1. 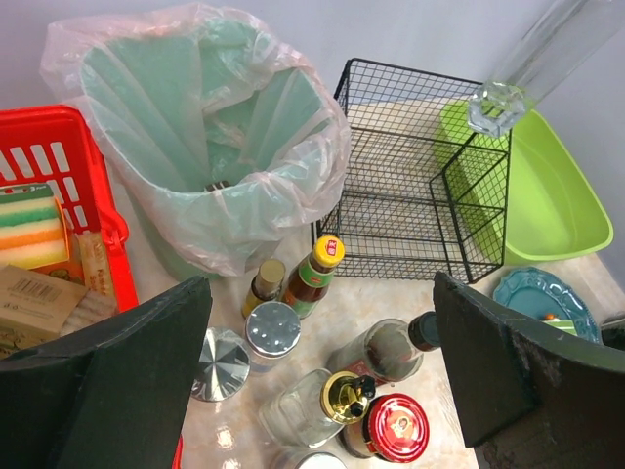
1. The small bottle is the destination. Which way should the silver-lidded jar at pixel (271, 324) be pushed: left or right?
right
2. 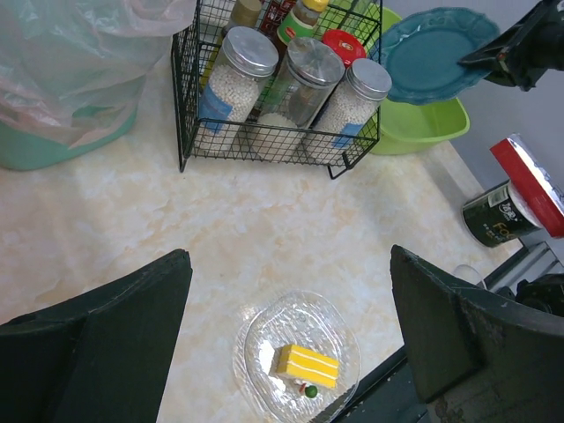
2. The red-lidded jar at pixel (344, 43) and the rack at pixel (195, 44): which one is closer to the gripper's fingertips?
the rack
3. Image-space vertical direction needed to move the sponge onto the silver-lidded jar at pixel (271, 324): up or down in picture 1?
down
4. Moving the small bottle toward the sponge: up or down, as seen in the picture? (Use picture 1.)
up
